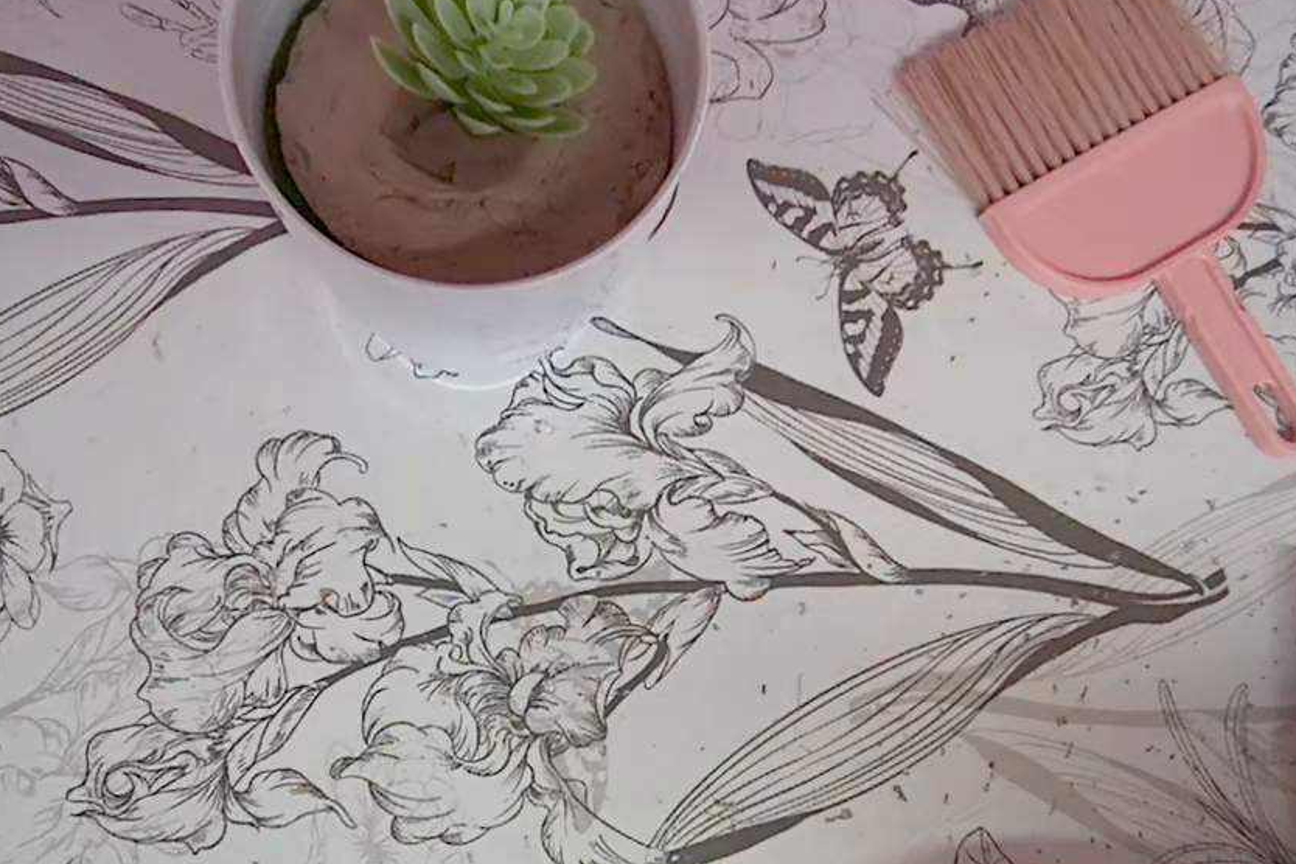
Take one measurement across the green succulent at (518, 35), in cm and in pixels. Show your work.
True size: about 5.2 cm
Opposite edges: (393, 20), (592, 45)
Apparent size = sqrt((592 - 393)^2 + (45 - 20)^2) = 201 px
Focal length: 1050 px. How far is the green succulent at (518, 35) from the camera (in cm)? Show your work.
Distance from the camera = focal length * true size / apparent size = 1050 * 5.2 / 201 = 27.2 cm
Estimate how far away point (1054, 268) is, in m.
0.399
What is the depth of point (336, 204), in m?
0.284
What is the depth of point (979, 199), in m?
0.403
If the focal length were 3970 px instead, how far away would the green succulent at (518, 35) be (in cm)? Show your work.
Distance from the camera = focal length * true size / apparent size = 3970 * 5.2 / 201 = 102.7 cm
